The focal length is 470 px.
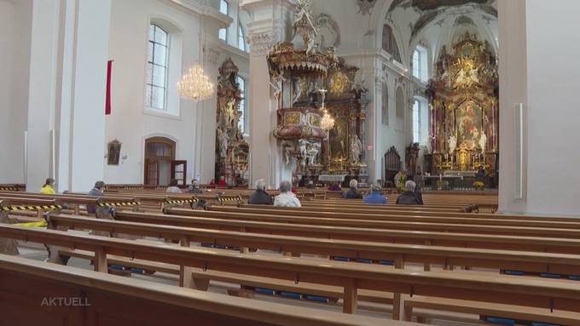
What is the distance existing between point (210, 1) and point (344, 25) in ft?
20.3

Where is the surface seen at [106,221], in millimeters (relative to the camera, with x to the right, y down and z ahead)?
(-1377, 441, 3520)

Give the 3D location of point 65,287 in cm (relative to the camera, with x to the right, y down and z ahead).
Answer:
(-79, 44, 166)

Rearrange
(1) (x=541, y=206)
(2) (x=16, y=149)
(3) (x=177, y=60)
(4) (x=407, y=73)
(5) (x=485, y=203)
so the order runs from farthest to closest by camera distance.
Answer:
(4) (x=407, y=73)
(3) (x=177, y=60)
(2) (x=16, y=149)
(5) (x=485, y=203)
(1) (x=541, y=206)

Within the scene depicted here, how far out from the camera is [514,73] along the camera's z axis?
7258mm

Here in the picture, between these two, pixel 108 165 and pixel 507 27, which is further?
pixel 108 165

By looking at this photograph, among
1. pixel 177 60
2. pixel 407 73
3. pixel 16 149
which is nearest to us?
pixel 16 149

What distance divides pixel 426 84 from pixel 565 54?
23.5 meters

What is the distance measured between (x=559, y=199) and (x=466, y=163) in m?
22.1

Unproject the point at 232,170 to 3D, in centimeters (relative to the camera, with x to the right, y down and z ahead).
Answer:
(-247, 33, 2014)

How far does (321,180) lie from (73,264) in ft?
52.1

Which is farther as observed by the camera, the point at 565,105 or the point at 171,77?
the point at 171,77

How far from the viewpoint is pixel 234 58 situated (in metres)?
22.0

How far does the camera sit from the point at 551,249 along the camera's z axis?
2955 mm

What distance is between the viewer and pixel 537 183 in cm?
666

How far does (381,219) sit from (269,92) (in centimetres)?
1207

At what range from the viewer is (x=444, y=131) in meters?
28.8

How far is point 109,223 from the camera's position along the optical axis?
3.46 m

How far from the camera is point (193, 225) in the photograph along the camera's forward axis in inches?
169

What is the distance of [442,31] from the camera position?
29.1m

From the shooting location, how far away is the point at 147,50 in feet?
56.7

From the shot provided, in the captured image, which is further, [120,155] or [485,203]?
[120,155]

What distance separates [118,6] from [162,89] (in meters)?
3.62
